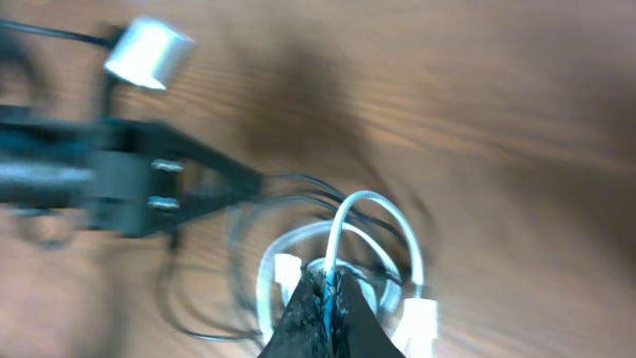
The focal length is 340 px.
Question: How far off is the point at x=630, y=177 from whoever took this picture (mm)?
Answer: 282 mm.

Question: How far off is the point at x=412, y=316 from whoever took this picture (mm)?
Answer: 303 mm.

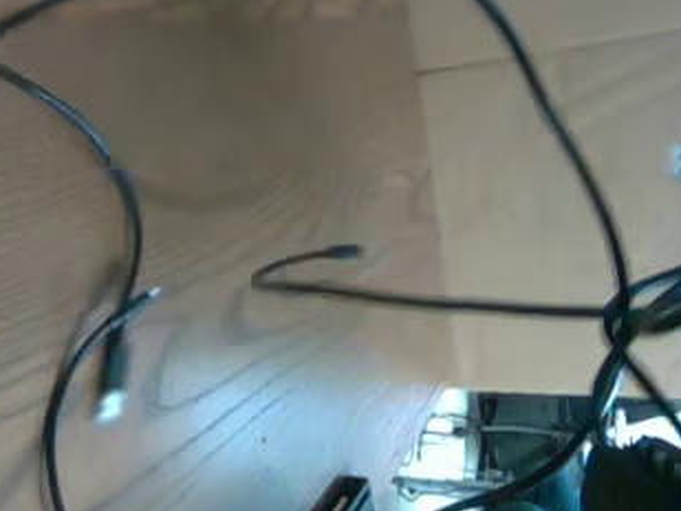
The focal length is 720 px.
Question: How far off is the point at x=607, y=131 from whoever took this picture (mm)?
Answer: 792 mm.

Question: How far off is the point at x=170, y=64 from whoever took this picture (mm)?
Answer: 422 mm.

